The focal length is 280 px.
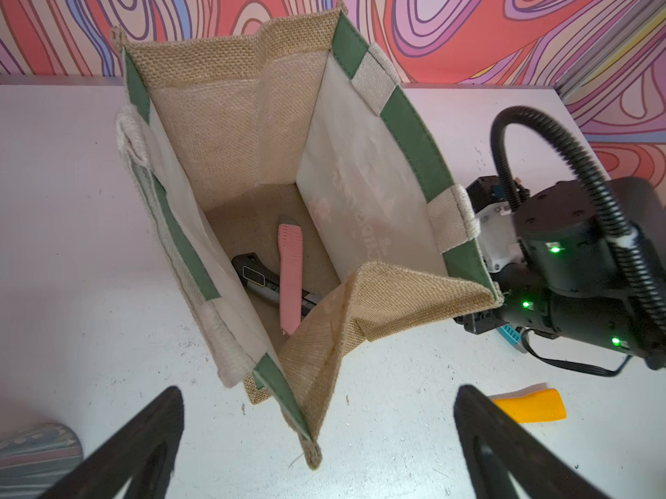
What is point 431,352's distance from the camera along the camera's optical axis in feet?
1.275

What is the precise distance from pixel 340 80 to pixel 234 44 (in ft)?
0.335

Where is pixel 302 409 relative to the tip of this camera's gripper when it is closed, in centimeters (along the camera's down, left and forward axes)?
(3.1, 1.2, 5.5)

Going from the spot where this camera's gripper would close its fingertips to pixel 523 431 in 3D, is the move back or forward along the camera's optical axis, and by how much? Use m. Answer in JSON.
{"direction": "back", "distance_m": 0.020}

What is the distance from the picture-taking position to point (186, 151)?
248 mm

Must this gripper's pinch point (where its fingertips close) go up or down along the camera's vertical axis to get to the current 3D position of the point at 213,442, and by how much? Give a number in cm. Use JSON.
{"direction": "down", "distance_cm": 14.5}

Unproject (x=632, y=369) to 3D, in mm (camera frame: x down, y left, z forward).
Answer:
(171, -454, 453)

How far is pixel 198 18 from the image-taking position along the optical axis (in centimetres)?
40.8

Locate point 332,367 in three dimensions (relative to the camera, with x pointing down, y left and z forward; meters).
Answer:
(0.057, 0.001, 0.147)

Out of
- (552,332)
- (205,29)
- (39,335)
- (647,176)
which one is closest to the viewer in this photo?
(552,332)

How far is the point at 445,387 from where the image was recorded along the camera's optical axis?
0.376 metres

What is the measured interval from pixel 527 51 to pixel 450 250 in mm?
667

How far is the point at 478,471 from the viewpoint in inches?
3.39

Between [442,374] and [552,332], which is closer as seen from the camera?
[552,332]

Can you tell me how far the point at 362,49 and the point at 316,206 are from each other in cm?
19.0

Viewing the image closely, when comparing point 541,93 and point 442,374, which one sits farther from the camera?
point 541,93

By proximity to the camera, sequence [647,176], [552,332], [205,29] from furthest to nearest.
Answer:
[647,176]
[205,29]
[552,332]

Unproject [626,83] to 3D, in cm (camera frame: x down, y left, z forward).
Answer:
(-33.6, -63.1, 63.2)

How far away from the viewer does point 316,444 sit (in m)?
0.129

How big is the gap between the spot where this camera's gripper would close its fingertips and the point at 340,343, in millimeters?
55

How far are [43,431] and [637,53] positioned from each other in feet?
3.659

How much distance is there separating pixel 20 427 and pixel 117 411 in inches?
3.34

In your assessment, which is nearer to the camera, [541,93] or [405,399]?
[405,399]

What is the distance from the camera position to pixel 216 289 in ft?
0.498

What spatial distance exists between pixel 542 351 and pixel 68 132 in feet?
2.452

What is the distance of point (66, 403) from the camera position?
0.903 feet

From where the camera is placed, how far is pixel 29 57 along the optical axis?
1.280 ft
